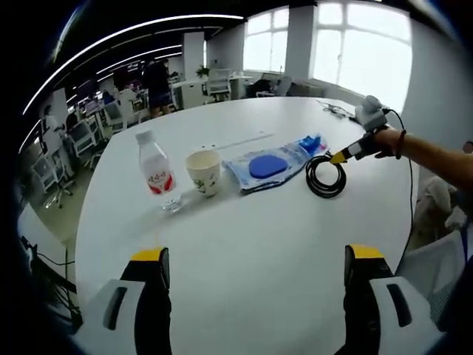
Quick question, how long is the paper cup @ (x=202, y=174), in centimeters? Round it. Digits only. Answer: 9
